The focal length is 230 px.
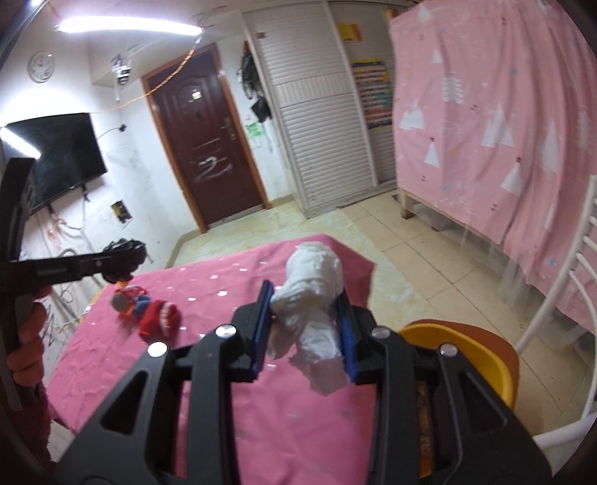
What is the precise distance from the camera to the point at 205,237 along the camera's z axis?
8.132ft

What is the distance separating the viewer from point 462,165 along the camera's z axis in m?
0.95

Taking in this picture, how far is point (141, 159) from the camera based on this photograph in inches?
78.39

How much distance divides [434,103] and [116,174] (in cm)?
244.4

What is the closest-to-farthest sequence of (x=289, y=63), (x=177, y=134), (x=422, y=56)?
(x=422, y=56)
(x=289, y=63)
(x=177, y=134)

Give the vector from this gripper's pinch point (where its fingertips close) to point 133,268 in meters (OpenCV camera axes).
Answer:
(-0.167, -0.004, 0.049)

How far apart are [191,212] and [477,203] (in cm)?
265.7

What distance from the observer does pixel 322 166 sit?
1949 mm

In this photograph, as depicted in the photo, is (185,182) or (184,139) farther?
(185,182)

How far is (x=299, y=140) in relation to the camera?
1.80 meters

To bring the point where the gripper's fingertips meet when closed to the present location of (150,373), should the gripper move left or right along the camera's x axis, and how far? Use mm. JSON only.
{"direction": "left", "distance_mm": 50}

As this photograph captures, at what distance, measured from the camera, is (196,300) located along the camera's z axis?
313mm

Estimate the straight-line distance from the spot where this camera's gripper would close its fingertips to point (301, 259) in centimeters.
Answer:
3.0

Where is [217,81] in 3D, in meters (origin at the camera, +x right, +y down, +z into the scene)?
(-0.909, -1.634, 1.927)

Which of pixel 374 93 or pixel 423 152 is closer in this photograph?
pixel 423 152

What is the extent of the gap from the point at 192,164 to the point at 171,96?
2.800 feet

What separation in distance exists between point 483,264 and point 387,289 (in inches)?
24.68

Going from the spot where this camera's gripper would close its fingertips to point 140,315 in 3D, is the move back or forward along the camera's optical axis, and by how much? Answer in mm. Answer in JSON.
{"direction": "forward", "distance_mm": 161}

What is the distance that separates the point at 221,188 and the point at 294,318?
2.61 meters

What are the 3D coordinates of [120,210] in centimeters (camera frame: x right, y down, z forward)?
(-151.4, -20.2, 146.3)

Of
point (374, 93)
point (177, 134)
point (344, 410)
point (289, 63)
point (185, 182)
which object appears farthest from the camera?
point (185, 182)

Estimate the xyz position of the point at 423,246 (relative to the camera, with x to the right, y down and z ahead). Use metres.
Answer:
(0.793, 0.071, 1.366)

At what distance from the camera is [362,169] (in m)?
2.04

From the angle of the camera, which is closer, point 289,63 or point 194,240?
point 289,63

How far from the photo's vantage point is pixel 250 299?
0.28 meters

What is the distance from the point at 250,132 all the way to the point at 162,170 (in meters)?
1.08

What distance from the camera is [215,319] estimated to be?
0.876ft
